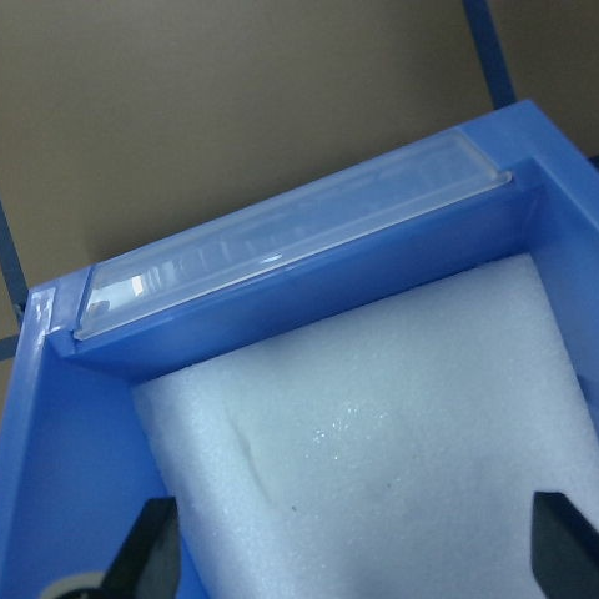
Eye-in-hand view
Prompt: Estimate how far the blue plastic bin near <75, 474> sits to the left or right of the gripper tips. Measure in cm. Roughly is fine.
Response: To line the gripper up with the blue plastic bin near <75, 474>, it needs to move 9 centimetres left.

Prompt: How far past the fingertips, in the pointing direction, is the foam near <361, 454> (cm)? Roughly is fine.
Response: Along where the gripper points, the separation between its tips and the foam near <361, 454> is 8 centimetres.

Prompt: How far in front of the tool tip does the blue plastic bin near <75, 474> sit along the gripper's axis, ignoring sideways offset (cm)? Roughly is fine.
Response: Only counting the approach direction, the blue plastic bin near <75, 474> is forward of the fingertip plane by 4 centimetres.

